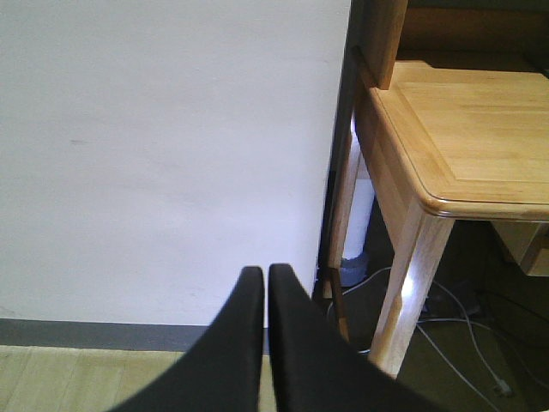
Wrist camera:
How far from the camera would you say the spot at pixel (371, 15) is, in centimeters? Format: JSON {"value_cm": 73.5}
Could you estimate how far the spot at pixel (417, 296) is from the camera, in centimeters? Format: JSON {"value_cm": 57.8}
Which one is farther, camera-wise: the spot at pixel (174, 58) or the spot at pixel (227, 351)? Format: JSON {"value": "spot at pixel (174, 58)"}
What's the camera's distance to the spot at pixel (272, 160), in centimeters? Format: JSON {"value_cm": 78.0}
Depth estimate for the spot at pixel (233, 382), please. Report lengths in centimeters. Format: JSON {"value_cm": 6.5}
